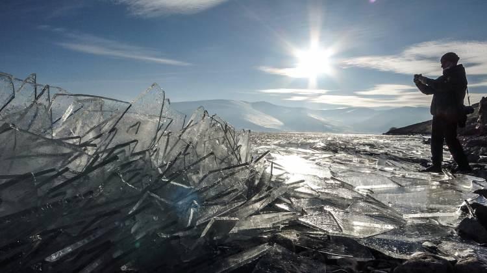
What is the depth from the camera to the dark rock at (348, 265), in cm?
118.0
